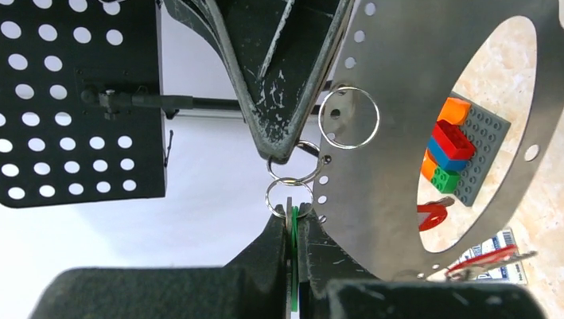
* **the spot at pixel [535, 284] depth (from camera):** 0.370 m
* **the spot at pixel [427, 31] depth from viewpoint:** 0.184 m
* **sensor-to-spot at pixel [339, 270] distance:** 0.080 m
